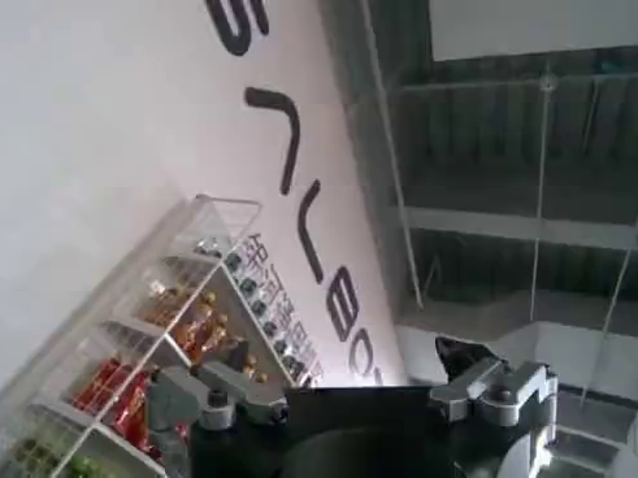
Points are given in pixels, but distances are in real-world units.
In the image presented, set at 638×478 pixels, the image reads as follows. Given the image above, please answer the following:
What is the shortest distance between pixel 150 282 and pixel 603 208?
204.0 centimetres

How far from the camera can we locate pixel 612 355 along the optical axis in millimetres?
2452

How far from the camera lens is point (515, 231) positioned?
226.0 cm

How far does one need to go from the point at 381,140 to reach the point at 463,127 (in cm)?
52.8

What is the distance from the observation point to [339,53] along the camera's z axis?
1876 mm

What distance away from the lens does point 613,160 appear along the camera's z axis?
2150 millimetres

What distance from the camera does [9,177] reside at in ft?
2.64

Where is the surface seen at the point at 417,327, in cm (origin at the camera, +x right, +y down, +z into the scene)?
(65.2, 58.7, 282.2)

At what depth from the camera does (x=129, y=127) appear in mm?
1022

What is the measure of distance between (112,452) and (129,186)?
0.58 meters

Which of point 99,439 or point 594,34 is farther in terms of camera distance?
point 594,34

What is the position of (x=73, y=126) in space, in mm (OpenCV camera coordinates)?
(-512, -234, 904)

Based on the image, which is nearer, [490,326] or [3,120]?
[3,120]

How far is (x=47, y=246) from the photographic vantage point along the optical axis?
2.860 ft

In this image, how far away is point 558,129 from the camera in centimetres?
218.1

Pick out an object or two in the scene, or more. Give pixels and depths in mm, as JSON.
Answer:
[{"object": "grey ribbed ceiling", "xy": [529, 156], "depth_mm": 2366}, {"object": "bright light panel", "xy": [548, 24], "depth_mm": 1467}, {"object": "white wall", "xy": [48, 182], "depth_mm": 867}]

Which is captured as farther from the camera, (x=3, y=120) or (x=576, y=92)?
(x=576, y=92)

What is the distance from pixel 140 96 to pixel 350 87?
3.731 ft
